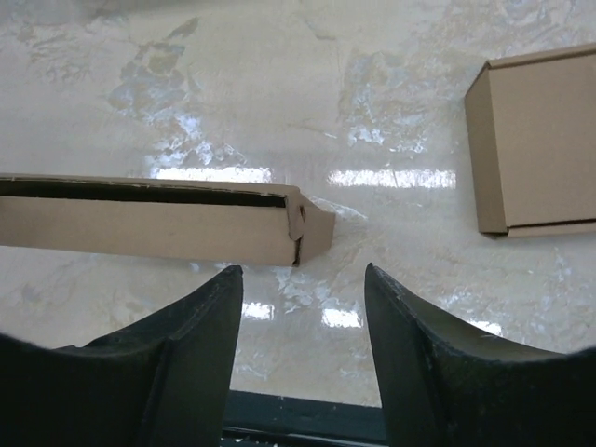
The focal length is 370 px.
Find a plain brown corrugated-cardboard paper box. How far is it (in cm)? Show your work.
Pixel: (531, 104)
Edge pixels: (530, 55), (530, 235)
Apparent size = 235 - 55 = 180 px
Physical size ~ 11.2 cm
Depth = focal length * physical size / apparent size = 370 * 11.2 / 180 = 23.0 cm
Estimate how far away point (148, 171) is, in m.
0.34
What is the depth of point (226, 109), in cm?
32.9
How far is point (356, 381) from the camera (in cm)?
30.5
